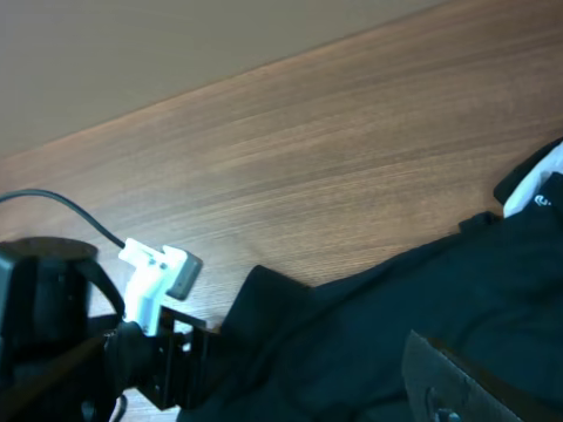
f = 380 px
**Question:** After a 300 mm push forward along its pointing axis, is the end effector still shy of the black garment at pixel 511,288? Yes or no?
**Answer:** no

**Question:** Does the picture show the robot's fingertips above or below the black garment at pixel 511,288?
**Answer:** The robot's fingertips appear below the black garment at pixel 511,288 in the picture.

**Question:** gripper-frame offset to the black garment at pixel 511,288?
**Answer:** Measured from the fingertips in the gripper's own frame, the black garment at pixel 511,288 lies 217 mm to the right, 131 mm down and 205 mm forward.

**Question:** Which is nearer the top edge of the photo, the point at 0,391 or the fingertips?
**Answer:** The fingertips are nearer the top of the photo than the point at 0,391.

